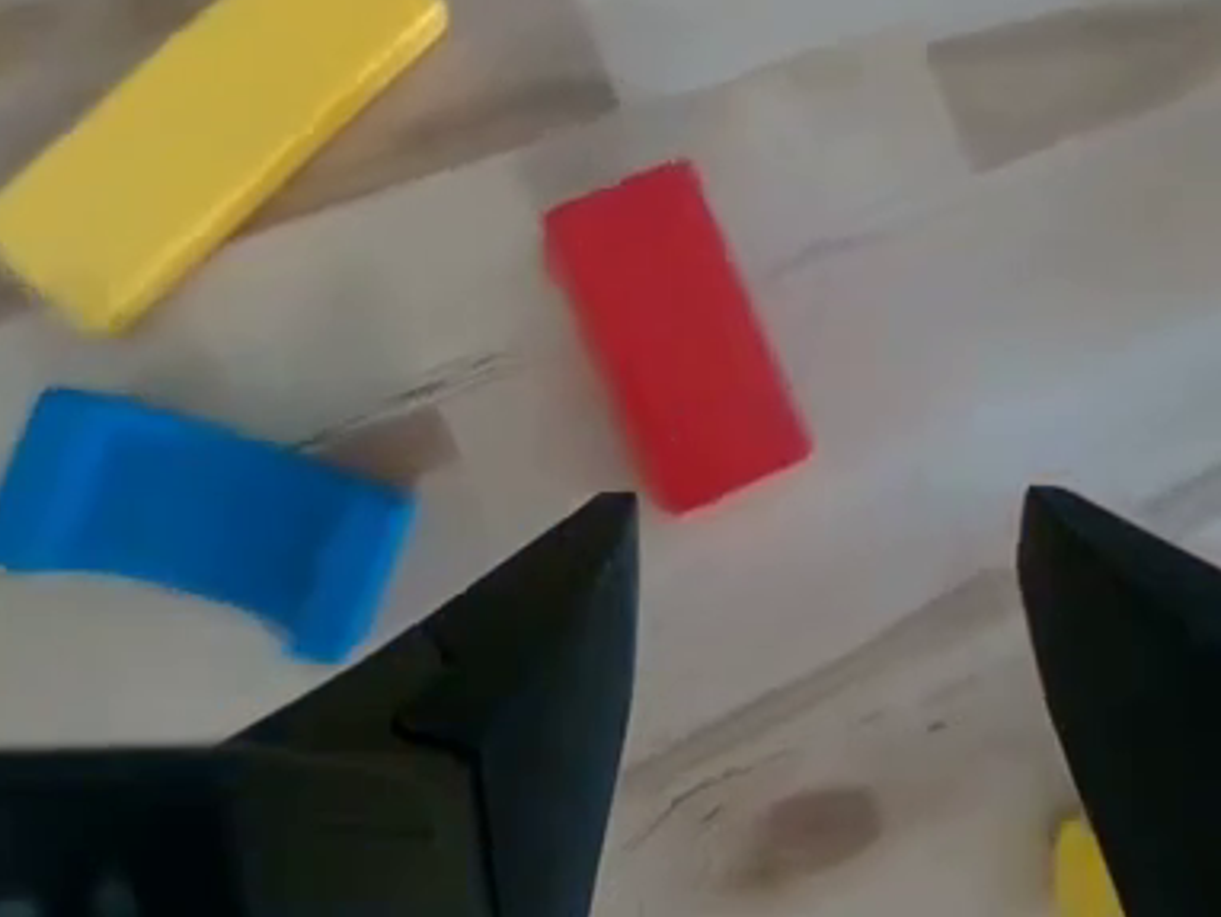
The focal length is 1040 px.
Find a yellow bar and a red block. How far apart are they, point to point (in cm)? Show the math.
Yellow bar: at (212, 113), depth: about 19.0 cm
Red block: at (676, 337), depth: about 19.0 cm
Gap in the image plane: about 9.5 cm
Depth gap = 19.0 - 19.0 = 0.0 cm
Distance = sqrt(gap in the image plane^2 + depth gap^2) = sqrt(9.5^2 + 0.0^2) = 9.5 cm
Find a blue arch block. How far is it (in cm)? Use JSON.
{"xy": [199, 519], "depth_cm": 18.5}
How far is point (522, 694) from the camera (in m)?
0.066
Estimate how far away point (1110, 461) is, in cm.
23.7
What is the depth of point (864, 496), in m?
0.224
